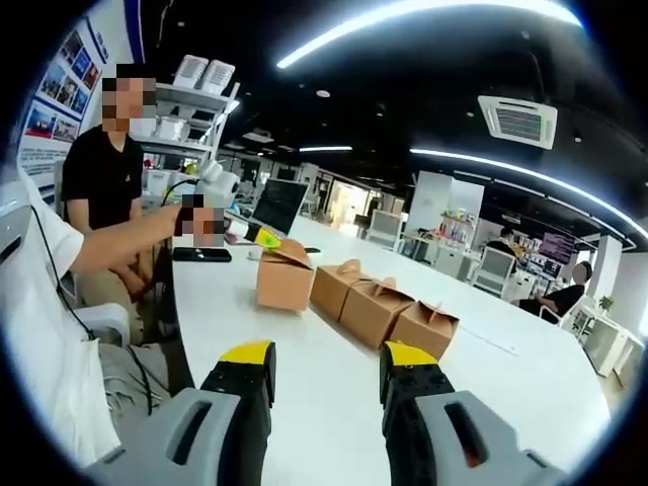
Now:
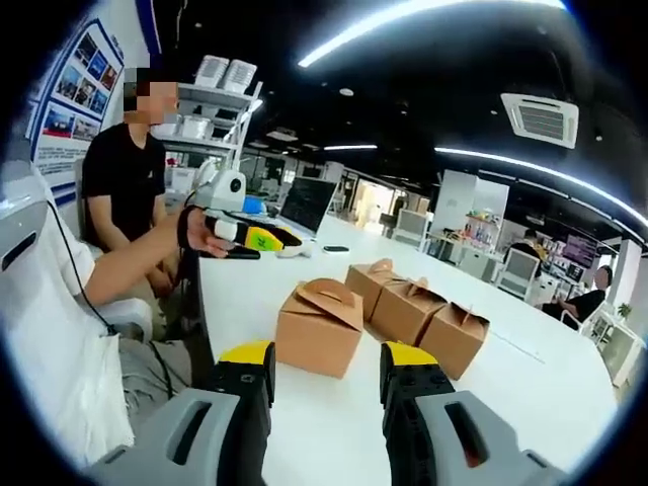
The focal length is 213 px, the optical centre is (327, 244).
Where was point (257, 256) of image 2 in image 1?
[229, 259]
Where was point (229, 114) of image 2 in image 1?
[205, 116]
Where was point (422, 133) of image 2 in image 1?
[398, 134]
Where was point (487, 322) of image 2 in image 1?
[456, 320]
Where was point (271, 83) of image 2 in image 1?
[249, 84]
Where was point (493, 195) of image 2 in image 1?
[468, 195]
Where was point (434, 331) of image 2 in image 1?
[401, 330]
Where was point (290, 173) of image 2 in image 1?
[265, 175]
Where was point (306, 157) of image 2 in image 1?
[281, 158]
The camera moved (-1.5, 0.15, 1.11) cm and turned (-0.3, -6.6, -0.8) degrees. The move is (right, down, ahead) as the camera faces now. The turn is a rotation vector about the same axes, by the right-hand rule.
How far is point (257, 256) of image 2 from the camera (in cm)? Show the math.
Same point in image 1: (229, 259)
Lens distortion: too large to triangulate
Estimated depth ≈ 55.9 cm
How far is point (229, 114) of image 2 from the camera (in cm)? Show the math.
Same point in image 1: (205, 116)
Lens distortion: too large to triangulate
Estimated depth ≈ 291.3 cm
